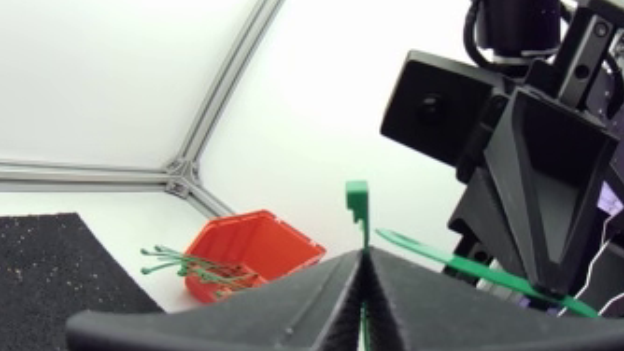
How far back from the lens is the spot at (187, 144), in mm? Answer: approx. 970 millimeters
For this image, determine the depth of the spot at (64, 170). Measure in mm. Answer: approx. 668 millimeters
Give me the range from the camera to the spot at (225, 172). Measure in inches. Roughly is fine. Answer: approx. 38 inches
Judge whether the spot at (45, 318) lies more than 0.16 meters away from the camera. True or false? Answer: true
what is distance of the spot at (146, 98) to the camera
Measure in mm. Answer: approx. 804 millimeters
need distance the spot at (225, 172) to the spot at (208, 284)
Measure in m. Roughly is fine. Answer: approx. 0.42 meters
